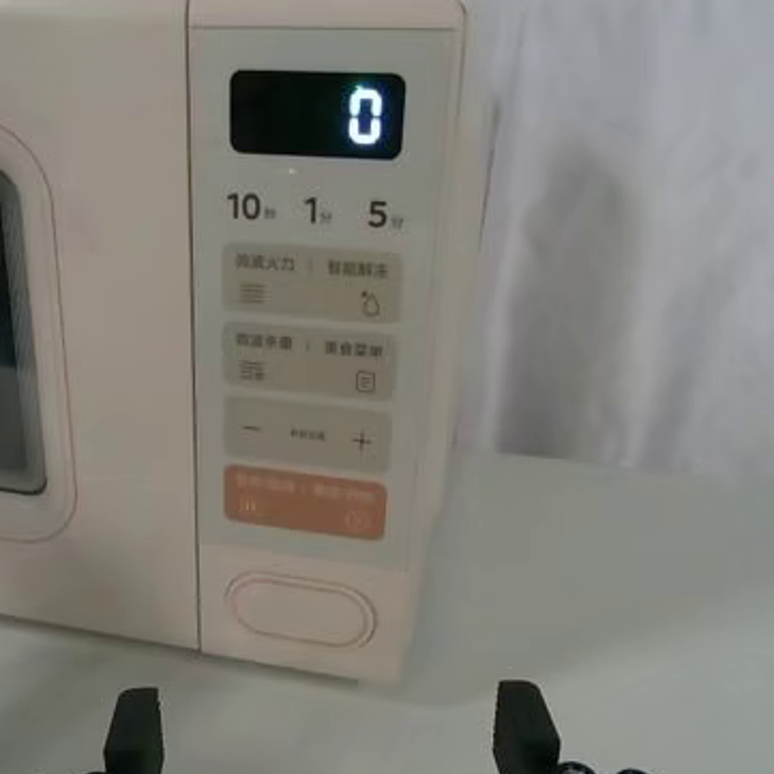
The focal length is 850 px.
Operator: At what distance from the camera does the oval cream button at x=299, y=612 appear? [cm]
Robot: Roughly 32 centimetres
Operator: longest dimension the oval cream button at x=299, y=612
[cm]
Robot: Roughly 6 centimetres
